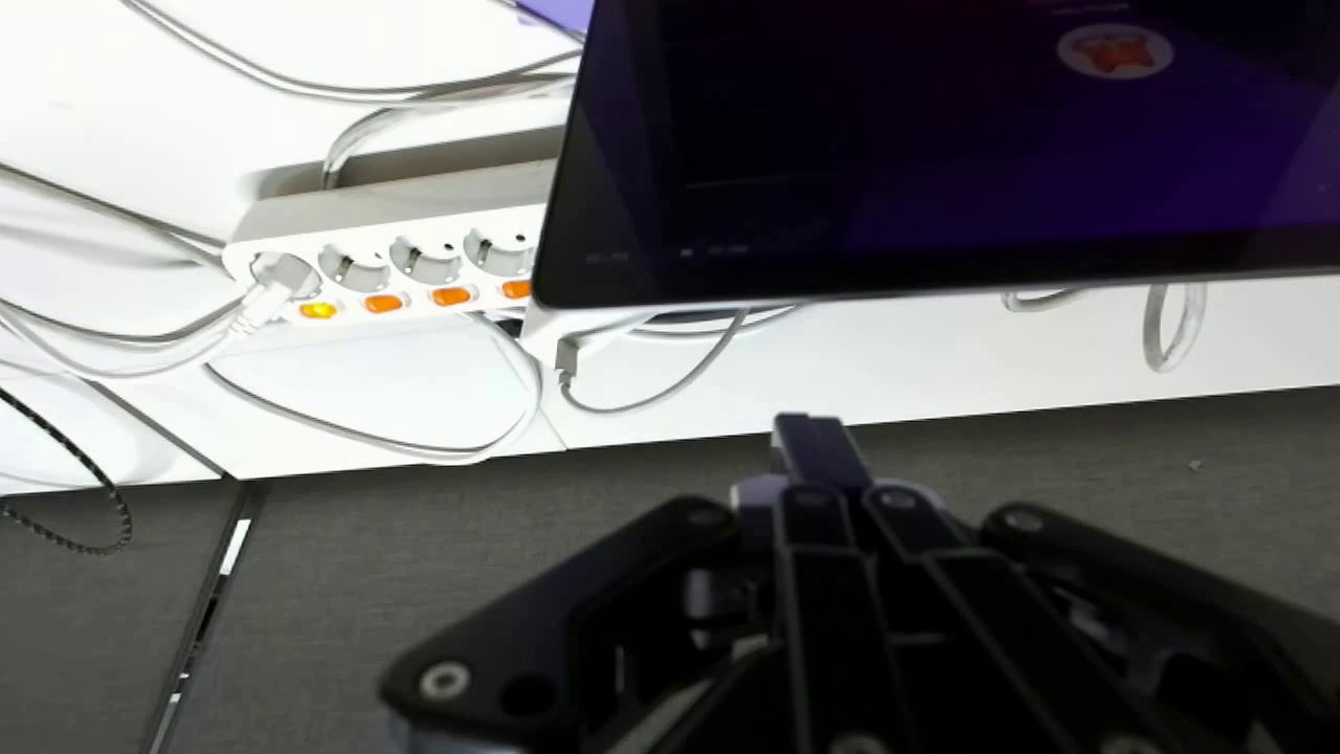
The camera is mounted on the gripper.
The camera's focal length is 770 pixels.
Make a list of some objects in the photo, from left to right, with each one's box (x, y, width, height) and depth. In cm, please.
1. white cable: [0, 256, 315, 127], 40.1 cm
2. white cable: [121, 0, 460, 109], 37.5 cm
3. white cable: [204, 313, 338, 153], 55.4 cm
4. white power strip: [223, 160, 332, 166], 39.5 cm
5. white power plug: [229, 253, 90, 83], 40.3 cm
6. white cable: [321, 75, 253, 115], 38.9 cm
7. black monitor: [534, 0, 806, 309], 19.4 cm
8. white cable: [1002, 288, 85, 25], 49.1 cm

